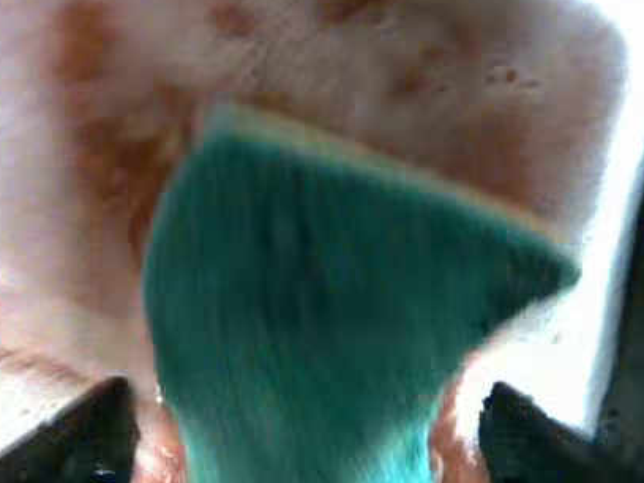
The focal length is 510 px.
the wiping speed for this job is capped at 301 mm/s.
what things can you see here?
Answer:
a green pad, a pale surface with reddish-brown stains, dark gripper tips
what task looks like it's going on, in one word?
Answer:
cleaning
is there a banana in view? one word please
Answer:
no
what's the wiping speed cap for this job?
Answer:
the wiping speed is capped at 301 mm/s.
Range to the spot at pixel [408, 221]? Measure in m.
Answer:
0.105m
